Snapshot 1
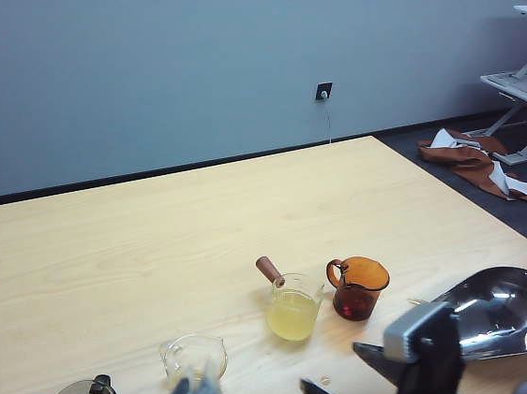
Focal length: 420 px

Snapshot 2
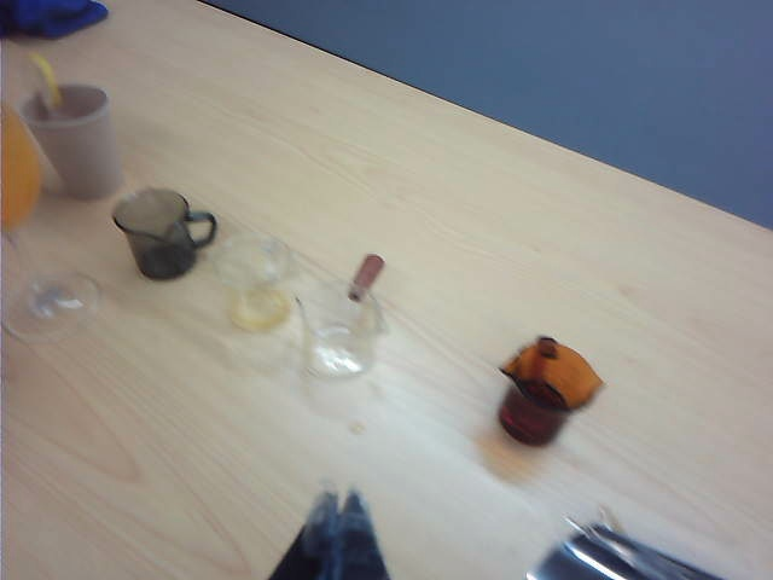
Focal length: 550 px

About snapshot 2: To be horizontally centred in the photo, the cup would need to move right.
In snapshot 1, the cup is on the right.
